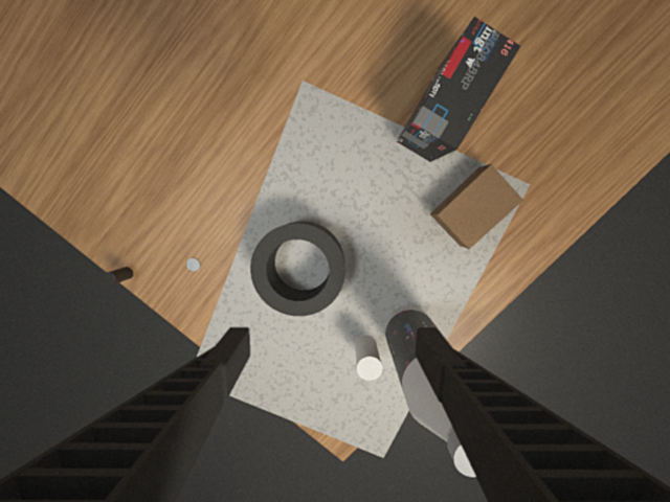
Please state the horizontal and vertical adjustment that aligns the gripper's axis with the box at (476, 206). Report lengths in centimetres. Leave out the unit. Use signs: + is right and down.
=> [17.1, -5.1]
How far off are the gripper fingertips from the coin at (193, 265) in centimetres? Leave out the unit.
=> 33.6
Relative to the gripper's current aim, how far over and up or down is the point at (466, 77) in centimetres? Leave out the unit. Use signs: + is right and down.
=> [12.4, -17.2]
